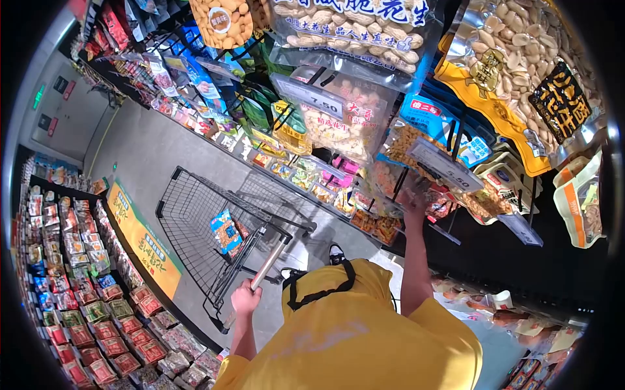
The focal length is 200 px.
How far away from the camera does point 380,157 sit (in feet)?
1.415

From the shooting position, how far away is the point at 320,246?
1.399 m

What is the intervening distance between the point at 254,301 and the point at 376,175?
561 millimetres

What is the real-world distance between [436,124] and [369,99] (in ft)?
0.402

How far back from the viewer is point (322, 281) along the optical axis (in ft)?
1.637

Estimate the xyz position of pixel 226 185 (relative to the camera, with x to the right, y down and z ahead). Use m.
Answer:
(-0.688, -0.050, 1.554)

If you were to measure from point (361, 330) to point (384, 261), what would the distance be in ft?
3.844

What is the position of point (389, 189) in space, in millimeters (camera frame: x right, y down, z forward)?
(250, -6, 599)

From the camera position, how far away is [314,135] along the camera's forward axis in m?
0.440

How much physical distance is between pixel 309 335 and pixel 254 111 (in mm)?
685

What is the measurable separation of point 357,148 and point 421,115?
0.185 m

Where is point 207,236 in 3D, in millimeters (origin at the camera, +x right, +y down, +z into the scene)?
(-620, 276, 1086)

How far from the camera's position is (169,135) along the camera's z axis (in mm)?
1729

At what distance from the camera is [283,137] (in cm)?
73.7

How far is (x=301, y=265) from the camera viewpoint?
55.03 inches

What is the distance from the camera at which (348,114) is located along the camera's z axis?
0.329m

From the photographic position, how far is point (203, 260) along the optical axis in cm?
87.3
